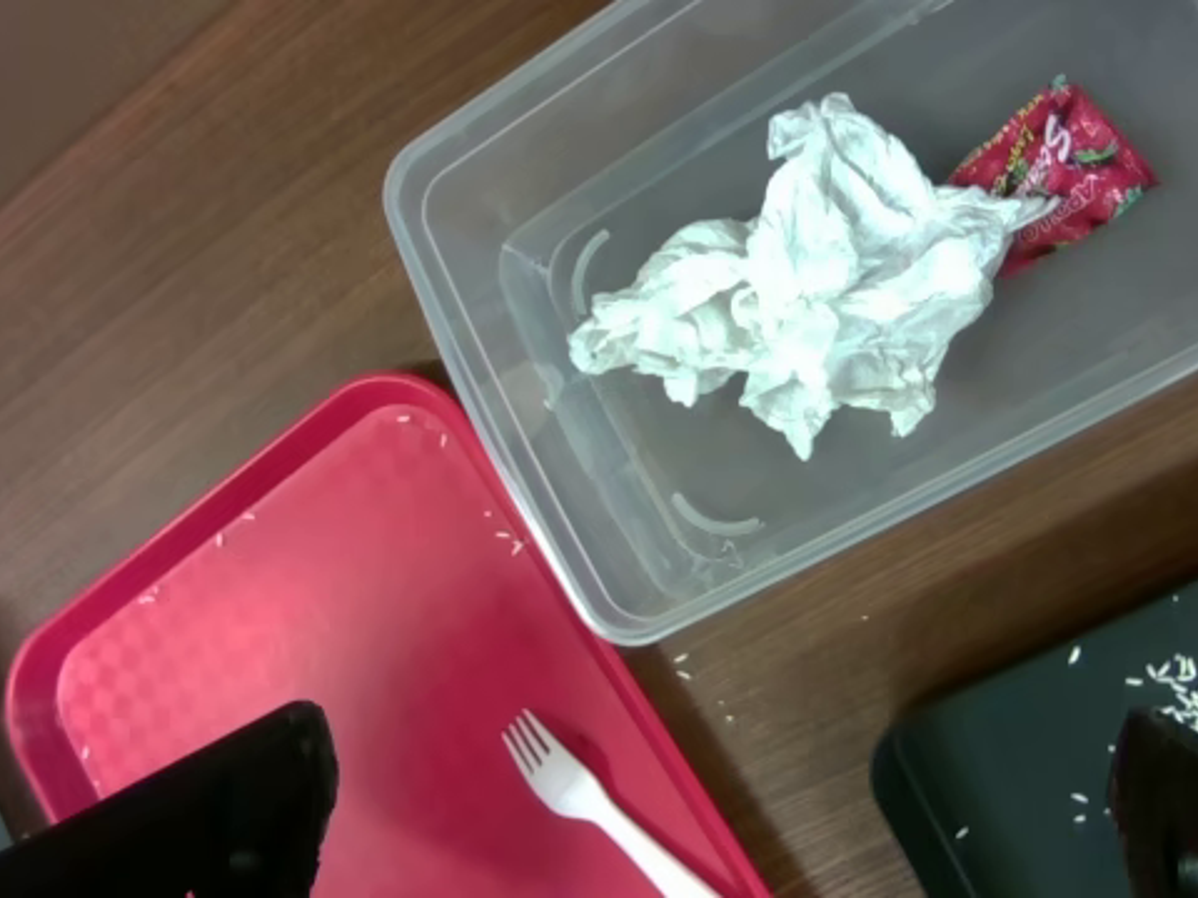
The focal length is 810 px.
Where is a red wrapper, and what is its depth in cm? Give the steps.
Pixel: (1059, 153)
Endpoints: (1003, 128), (1085, 232)
Apparent span = √((1085 - 1003)² + (232 - 128)²) = 132 px
Physical span ≈ 5.1 cm
Distance = focal length × physical span / apparent span = 810 × 5.1 / 132 = 31.3 cm
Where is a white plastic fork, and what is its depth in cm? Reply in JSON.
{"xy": [565, 784], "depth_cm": 35.5}
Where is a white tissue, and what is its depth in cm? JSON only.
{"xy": [819, 295], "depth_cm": 30.4}
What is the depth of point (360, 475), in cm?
38.2
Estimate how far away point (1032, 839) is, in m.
0.32
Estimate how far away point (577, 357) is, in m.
0.33
